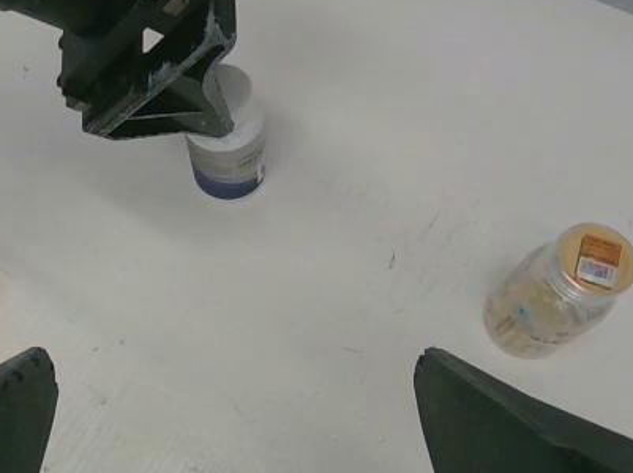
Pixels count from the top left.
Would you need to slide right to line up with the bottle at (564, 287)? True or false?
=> true
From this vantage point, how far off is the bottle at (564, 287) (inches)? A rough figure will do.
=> 12
